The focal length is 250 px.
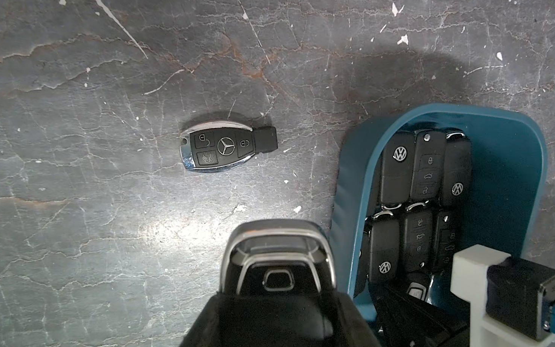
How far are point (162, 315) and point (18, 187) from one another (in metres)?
0.142

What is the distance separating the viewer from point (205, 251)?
0.727 feet

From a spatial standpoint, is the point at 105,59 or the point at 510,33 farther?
the point at 510,33

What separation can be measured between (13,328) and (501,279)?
34.6cm

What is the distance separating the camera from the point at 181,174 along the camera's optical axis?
0.203 metres

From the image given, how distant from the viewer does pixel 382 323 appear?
0.796 feet

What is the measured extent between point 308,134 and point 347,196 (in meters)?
0.060

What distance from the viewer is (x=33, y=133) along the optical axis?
0.572 feet

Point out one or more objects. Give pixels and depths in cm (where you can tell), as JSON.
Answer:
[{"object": "storage box", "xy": [506, 171], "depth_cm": 22.5}, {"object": "star badge", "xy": [228, 146], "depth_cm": 19.1}, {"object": "black car key", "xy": [277, 250]}]

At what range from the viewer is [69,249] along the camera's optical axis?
0.644ft

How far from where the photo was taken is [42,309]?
7.94 inches

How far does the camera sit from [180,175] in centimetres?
20.3

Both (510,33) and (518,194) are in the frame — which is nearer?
(518,194)

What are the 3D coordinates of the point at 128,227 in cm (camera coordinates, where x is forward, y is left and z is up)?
(20.2, 11.8, -4.0)

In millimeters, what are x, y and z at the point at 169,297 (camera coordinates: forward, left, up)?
(223, 94, -101)

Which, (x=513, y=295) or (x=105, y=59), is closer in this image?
(x=513, y=295)

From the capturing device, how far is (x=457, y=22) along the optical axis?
0.229 metres

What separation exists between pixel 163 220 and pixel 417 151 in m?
0.226
